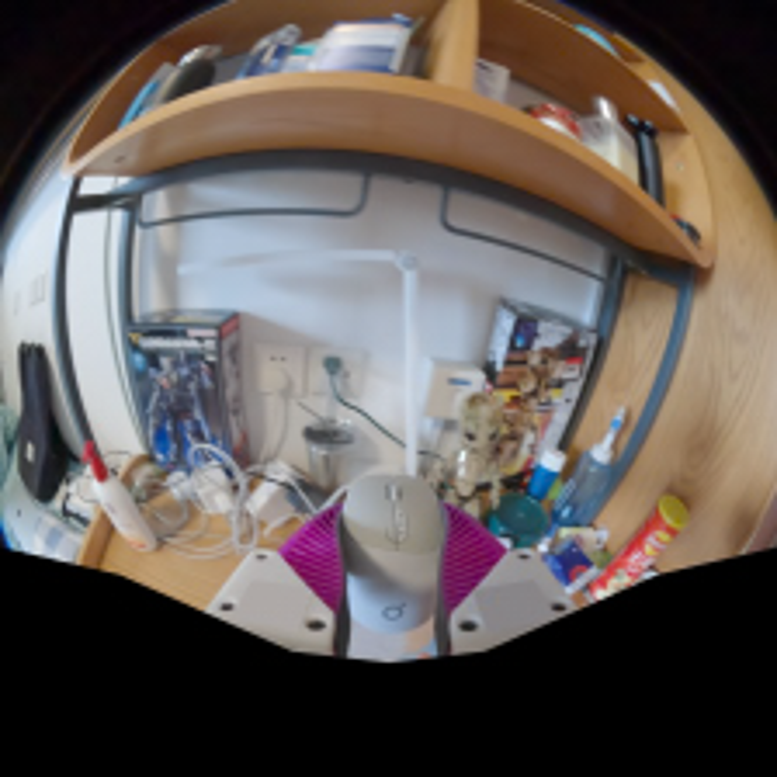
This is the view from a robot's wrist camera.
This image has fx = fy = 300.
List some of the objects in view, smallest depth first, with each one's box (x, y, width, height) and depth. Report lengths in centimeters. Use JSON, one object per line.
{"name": "model kit box", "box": [128, 309, 122, 163], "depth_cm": 42.1}
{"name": "white power adapter", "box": [246, 482, 45, 42], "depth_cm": 44.4}
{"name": "white power adapter", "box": [191, 465, 45, 48], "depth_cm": 46.0}
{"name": "model kit box", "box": [486, 298, 111, 177], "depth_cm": 50.1}
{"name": "blue bottle with white cap", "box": [552, 409, 72, 125], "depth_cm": 53.2}

